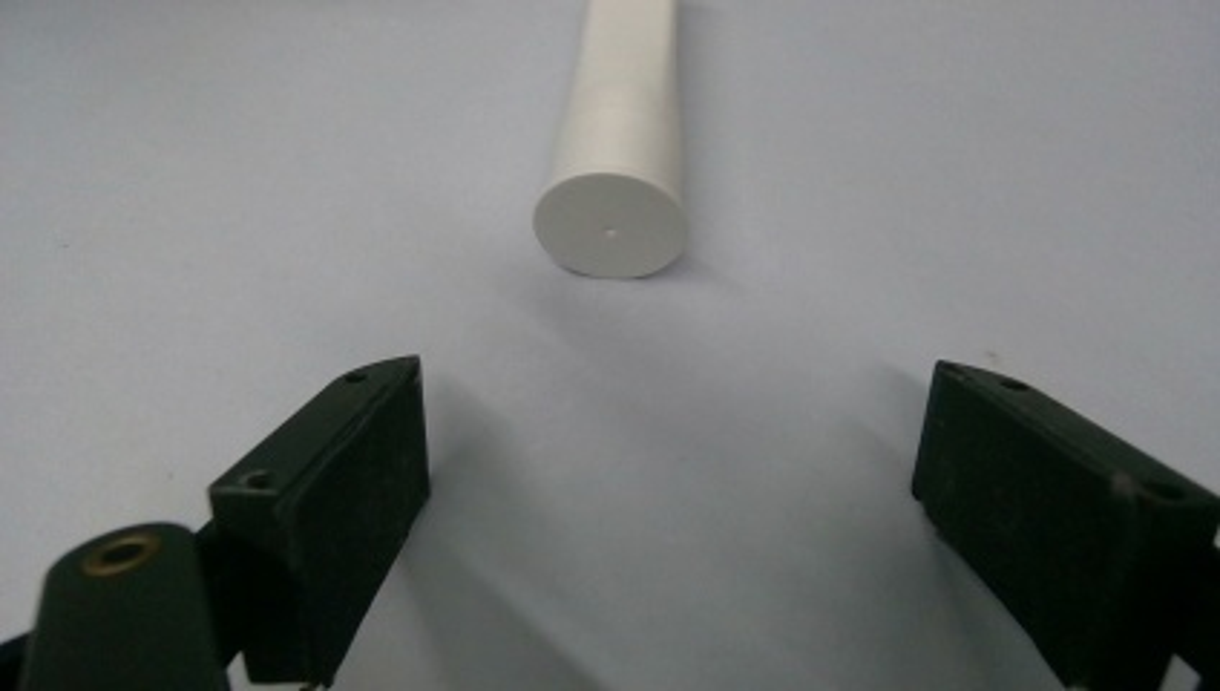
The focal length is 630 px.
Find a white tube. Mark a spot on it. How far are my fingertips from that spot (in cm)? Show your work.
Where the fingertips would meet: pixel (658, 381), depth ≈ 11.2 cm
White tube: pixel (608, 214), depth ≈ 10.4 cm
Forward = object depth - fingertip depth = 10.4 - 11.2 = -0.8 cm
Right of the fingertips ≈ -0.9 cm
Down from the fingertips ≈ -2.8 cm
Straight-line distance = √(forward² + right² + down²) = √((-0.8)² + (-0.9)² + (-2.8)²) = 3.0 cm
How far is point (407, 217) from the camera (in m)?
0.128
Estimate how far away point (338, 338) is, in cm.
11.5
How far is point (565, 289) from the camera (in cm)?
12.0
